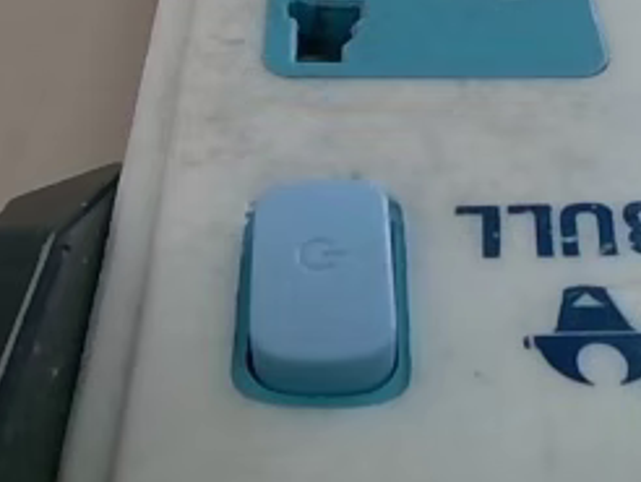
> What would you say the width of the switch at [324, 319] is?
1.1 centimetres.
> If I'm looking through this camera, how far away is the switch at [324, 319]?
7.3 centimetres.
